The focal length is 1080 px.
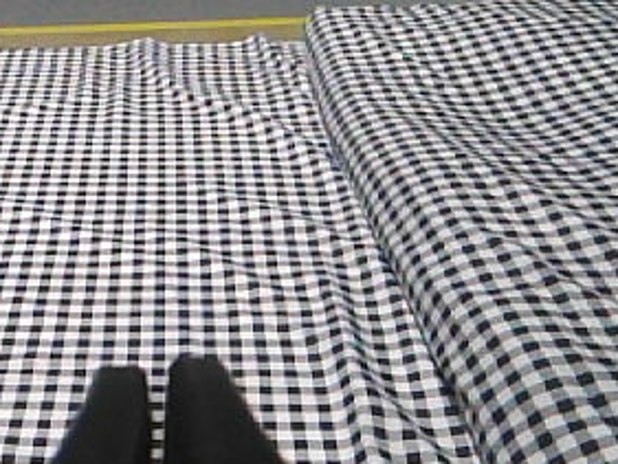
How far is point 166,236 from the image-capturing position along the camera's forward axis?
1034mm

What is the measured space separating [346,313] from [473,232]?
0.124 meters

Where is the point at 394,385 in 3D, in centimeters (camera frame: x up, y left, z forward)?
(-11.7, -6.4, 85.5)

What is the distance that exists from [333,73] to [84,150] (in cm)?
30.6

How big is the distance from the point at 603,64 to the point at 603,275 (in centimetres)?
43.1

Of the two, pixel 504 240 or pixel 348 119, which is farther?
pixel 348 119

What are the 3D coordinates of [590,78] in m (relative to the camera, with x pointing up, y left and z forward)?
(0.164, -0.294, 1.200)

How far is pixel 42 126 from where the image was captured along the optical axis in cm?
124.1

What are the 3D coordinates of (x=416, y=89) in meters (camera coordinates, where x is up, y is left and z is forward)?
(0.157, -0.117, 1.210)

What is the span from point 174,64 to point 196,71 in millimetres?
41

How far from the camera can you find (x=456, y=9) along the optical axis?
4.562 feet

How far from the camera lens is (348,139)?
116.2 cm

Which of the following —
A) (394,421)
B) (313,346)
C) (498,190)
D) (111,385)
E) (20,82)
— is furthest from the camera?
(20,82)

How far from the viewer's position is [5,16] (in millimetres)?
3089

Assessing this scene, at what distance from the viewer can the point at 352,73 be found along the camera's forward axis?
1258 mm

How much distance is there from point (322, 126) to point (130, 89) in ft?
0.864

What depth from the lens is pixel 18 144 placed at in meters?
1.198

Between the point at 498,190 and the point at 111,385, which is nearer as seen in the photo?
the point at 111,385

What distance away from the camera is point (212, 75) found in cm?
139.0

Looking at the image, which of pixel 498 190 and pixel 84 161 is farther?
pixel 84 161

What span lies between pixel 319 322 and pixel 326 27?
568 mm

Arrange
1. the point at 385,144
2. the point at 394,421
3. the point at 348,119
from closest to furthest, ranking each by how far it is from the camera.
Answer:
the point at 394,421 → the point at 385,144 → the point at 348,119

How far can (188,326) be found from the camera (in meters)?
0.910
